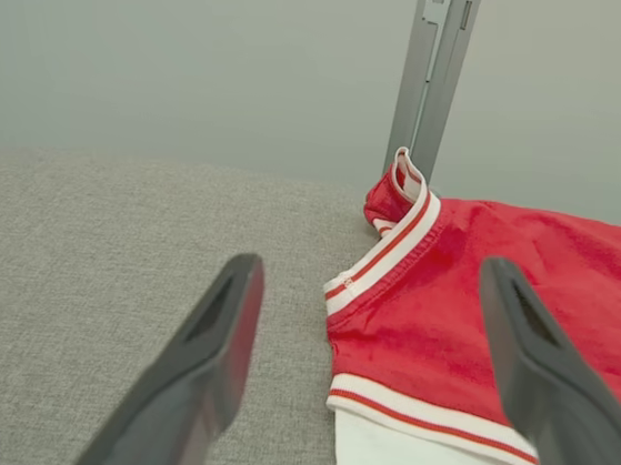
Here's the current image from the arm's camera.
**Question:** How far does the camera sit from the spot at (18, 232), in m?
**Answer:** 0.339m.

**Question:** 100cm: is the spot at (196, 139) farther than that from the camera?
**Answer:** No.

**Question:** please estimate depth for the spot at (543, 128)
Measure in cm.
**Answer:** 73.7cm.

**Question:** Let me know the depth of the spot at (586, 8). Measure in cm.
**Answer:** 65.8cm.

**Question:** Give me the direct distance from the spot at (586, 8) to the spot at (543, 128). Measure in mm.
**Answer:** 159mm.

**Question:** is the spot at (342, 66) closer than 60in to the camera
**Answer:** Yes.

